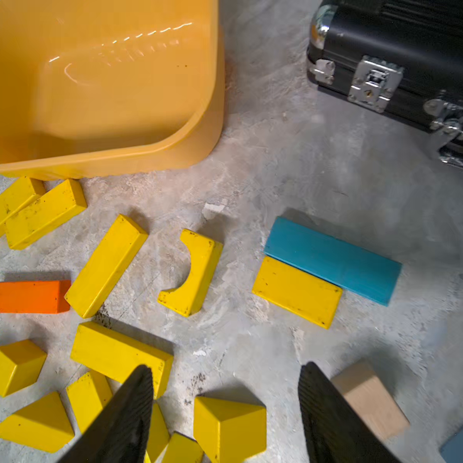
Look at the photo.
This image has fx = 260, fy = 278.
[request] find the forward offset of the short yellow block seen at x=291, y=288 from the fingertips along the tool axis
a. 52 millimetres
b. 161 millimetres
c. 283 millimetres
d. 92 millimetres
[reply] d. 92 millimetres
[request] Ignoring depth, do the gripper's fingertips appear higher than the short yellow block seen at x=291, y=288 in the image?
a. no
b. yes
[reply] a. no
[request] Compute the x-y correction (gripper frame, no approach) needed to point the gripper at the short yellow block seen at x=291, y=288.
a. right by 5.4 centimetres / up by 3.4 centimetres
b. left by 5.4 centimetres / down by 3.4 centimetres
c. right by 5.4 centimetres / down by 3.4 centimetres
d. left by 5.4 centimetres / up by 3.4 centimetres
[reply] c. right by 5.4 centimetres / down by 3.4 centimetres
